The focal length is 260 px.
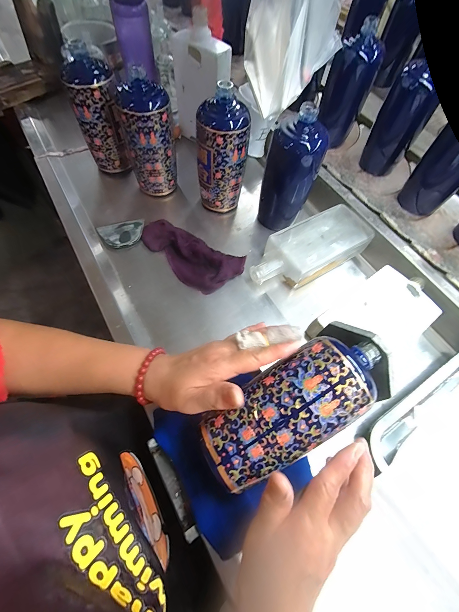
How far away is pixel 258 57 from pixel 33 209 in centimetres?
127.5

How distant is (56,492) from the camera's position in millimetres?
194

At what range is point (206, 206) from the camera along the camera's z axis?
0.509 meters

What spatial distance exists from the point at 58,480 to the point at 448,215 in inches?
27.62

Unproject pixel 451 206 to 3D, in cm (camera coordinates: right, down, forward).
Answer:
(43.2, -19.3, 51.1)

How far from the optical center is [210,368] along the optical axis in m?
0.243

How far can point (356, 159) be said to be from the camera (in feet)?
1.893

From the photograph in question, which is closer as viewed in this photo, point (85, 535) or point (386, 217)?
point (85, 535)

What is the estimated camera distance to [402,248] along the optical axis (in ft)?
1.479

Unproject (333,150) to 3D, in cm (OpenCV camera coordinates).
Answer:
(23.0, -34.3, 58.1)

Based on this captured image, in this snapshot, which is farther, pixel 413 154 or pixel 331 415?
pixel 413 154

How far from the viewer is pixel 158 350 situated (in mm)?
290

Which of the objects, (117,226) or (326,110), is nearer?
(117,226)

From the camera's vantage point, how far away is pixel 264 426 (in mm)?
225

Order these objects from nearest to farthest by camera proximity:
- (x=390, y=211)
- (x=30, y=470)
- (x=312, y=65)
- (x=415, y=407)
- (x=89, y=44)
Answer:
(x=30, y=470) < (x=415, y=407) < (x=312, y=65) < (x=390, y=211) < (x=89, y=44)

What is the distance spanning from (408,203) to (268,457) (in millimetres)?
536

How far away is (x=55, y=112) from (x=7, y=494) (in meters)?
0.822

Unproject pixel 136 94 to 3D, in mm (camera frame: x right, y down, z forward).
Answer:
(-137, -312, 386)

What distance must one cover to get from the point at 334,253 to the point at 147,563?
0.439 meters

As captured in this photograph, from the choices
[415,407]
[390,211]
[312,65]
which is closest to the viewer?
[415,407]

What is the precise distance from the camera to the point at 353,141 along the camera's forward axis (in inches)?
23.70

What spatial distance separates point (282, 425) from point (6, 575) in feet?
0.627

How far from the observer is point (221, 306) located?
411 mm
